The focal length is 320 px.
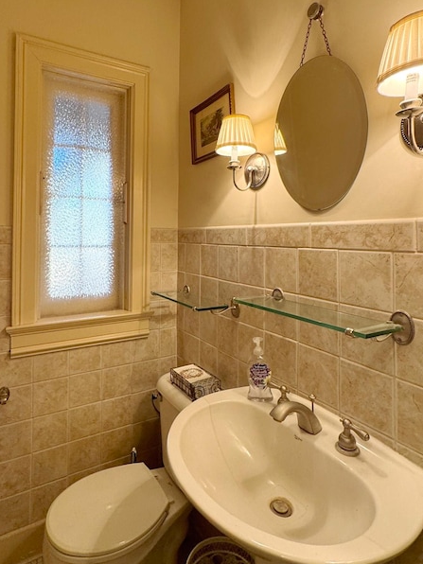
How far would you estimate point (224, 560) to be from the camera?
1.33m

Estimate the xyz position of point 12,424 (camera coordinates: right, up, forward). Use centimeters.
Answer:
(-85, -59, 139)

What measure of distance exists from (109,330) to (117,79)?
4.08ft

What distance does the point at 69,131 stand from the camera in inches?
54.6

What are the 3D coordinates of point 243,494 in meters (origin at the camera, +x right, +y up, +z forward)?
(0.08, -0.56, 0.97)

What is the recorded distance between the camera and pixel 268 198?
1.14m

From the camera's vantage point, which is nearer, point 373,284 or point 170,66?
point 373,284

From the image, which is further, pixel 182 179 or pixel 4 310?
pixel 182 179

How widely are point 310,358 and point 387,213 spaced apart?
0.48 m

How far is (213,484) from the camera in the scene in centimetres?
92

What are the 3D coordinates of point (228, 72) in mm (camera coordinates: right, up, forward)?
(73, 918, 1265)

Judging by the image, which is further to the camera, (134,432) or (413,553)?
(134,432)

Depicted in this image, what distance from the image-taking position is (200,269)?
153 cm

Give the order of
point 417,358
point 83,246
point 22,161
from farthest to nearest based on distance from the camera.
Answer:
point 83,246 > point 22,161 > point 417,358

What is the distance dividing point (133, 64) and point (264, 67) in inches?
29.3

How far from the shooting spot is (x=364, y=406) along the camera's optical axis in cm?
91

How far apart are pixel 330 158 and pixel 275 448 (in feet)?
2.80

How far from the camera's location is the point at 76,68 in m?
1.29

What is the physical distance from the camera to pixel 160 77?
5.04ft

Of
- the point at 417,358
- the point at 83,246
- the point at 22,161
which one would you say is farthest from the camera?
the point at 83,246

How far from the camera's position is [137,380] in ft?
5.51

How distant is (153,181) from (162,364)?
0.97m

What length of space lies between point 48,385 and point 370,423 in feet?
4.12
